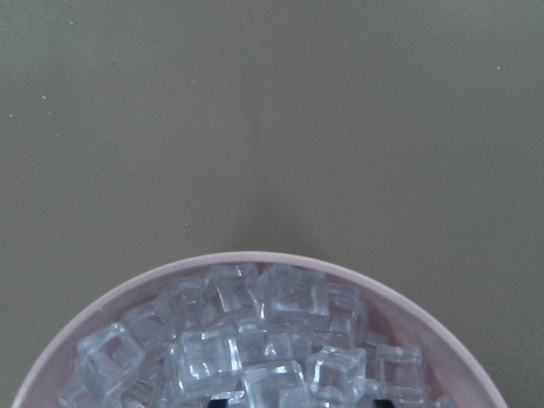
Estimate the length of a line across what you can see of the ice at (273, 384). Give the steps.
Real size ~ 2.5 cm
Edge pixels: (244, 384), (303, 384)
Size in the image = 303 - 244 = 59 px
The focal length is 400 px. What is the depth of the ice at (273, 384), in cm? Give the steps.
Depth = focal length * real size / size in the image = 400 * 2.5 / 59 = 16.9 cm
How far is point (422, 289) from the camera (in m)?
0.234
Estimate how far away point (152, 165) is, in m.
0.245
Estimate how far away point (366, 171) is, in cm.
23.6
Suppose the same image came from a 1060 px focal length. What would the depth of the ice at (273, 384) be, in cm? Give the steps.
Depth = focal length * real size / size in the image = 1060 * 2.5 / 59 = 44.9 cm
